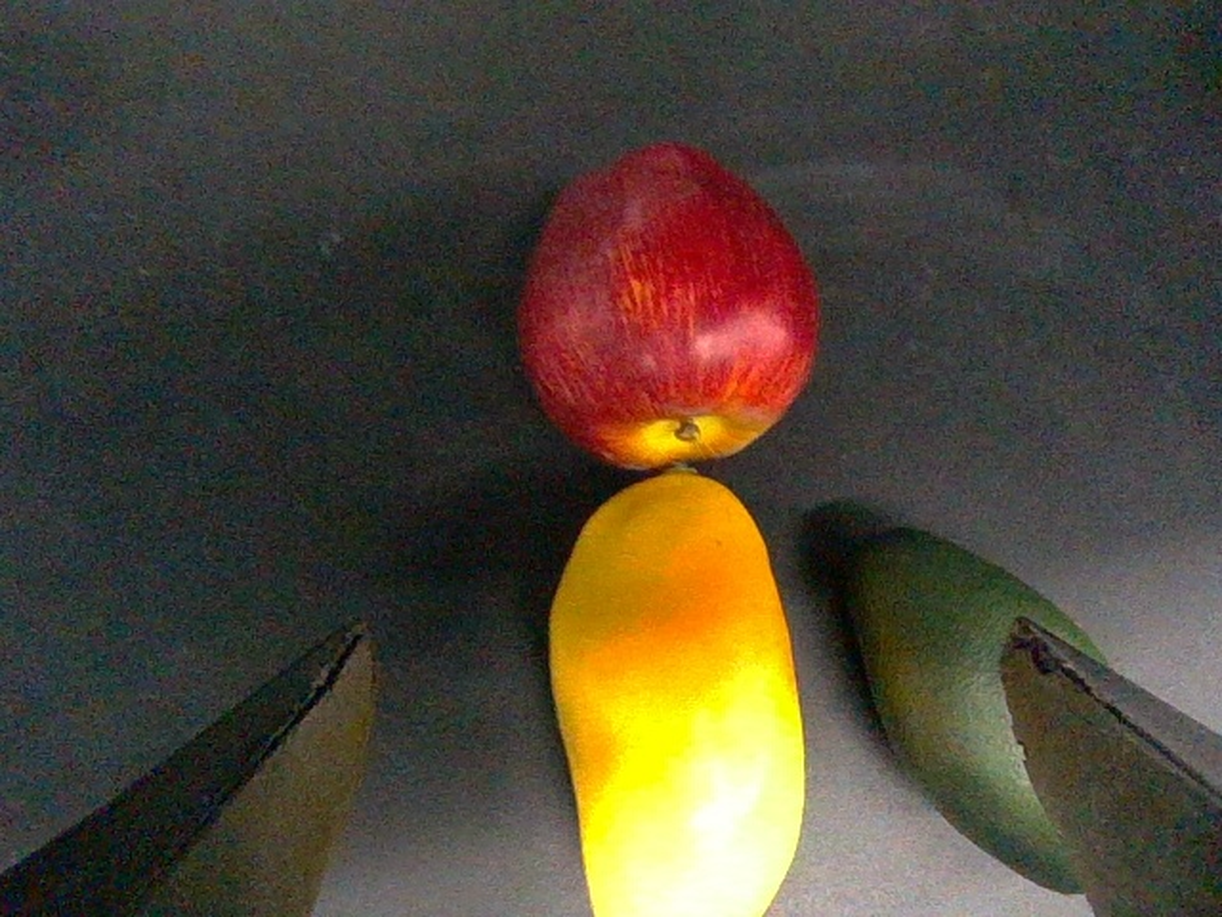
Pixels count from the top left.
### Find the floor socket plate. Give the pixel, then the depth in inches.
This image doesn't seem to have a floor socket plate in it.

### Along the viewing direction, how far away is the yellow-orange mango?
Looks like 6.5 in.

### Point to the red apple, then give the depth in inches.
[667, 306], 6.7 in

